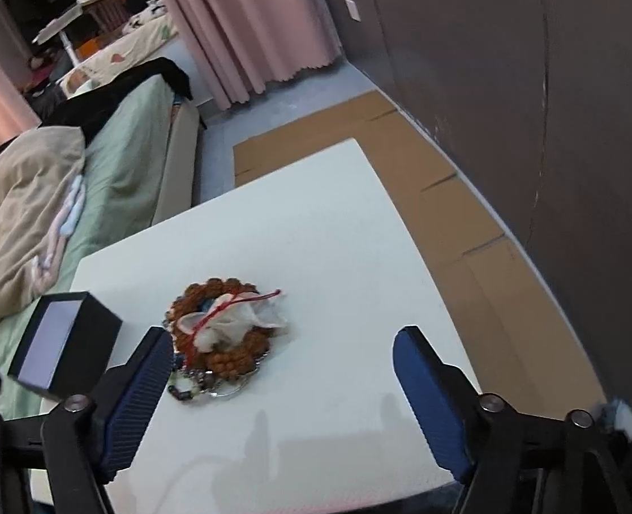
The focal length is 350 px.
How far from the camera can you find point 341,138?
122.1cm

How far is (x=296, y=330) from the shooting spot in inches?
10.70

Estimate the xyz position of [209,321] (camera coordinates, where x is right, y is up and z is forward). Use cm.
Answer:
(-7.9, -4.9, 25.0)

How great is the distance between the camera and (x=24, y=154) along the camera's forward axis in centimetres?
60.2

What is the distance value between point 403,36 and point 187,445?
1.083 m

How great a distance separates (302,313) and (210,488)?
0.156 m

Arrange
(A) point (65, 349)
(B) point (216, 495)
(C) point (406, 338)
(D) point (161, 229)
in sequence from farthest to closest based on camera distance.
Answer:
(D) point (161, 229)
(A) point (65, 349)
(B) point (216, 495)
(C) point (406, 338)

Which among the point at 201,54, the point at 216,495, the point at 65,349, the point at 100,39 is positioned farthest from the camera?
the point at 100,39

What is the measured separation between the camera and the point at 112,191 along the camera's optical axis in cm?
64.5

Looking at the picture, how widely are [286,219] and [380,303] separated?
0.145 metres

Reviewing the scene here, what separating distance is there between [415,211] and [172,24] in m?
1.461

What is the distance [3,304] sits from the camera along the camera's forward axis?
40.4cm

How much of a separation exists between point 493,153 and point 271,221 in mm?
604

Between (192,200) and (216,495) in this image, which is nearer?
(216,495)

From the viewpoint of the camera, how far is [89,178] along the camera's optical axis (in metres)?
0.688

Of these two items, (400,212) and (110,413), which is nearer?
(110,413)

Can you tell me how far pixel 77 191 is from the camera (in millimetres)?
622

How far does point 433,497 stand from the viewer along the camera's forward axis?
166mm

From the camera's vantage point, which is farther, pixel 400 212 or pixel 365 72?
pixel 365 72

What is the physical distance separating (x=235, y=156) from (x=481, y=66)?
3.468ft

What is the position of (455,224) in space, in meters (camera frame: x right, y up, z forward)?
(0.355, 0.078, 0.833)

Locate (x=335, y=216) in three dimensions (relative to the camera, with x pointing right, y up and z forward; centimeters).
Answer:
(1.9, 3.8, 33.4)

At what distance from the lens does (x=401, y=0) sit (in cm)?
74.0
